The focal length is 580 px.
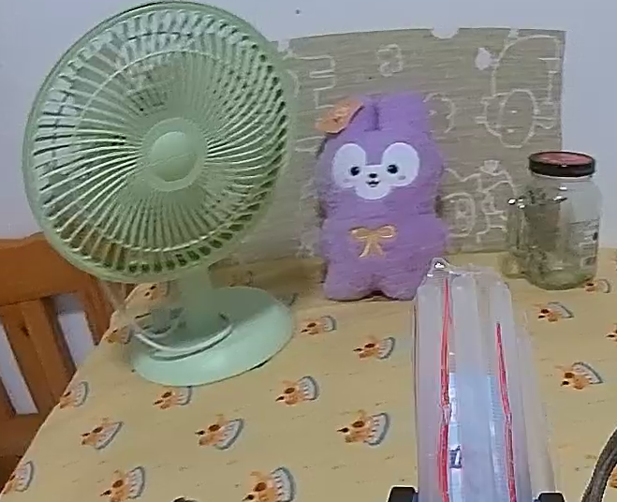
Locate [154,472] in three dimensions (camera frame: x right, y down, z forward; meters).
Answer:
(-0.125, 0.158, 0.406)

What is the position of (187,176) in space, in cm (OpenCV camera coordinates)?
(-9.0, -5.6, 41.7)

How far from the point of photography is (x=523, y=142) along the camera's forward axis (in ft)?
2.123

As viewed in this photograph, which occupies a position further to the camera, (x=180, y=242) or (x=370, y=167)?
(x=370, y=167)

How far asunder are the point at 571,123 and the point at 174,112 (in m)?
0.466

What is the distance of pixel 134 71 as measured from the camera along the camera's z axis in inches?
15.46

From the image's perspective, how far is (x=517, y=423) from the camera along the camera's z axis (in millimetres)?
117

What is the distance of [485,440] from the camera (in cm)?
11.3

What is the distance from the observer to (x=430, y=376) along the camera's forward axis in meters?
0.128

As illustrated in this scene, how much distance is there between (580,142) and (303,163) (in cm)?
33.2

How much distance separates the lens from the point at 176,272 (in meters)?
0.469

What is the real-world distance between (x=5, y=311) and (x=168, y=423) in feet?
1.525

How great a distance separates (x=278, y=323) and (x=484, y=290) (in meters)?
0.438

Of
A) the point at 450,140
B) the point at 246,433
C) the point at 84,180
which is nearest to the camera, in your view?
the point at 84,180

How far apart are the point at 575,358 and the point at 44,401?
765 millimetres

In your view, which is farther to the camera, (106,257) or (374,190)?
(374,190)

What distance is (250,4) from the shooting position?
630 mm

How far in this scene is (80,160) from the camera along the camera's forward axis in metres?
0.397

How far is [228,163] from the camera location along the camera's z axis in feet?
1.448

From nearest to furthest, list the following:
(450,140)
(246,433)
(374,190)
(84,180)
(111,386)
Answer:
(84,180) → (246,433) → (111,386) → (374,190) → (450,140)

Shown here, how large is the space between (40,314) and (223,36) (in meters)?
0.532

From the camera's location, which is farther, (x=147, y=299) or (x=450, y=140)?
(x=147, y=299)

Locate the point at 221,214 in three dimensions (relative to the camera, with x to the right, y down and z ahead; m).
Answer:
(-0.070, -0.030, 0.457)
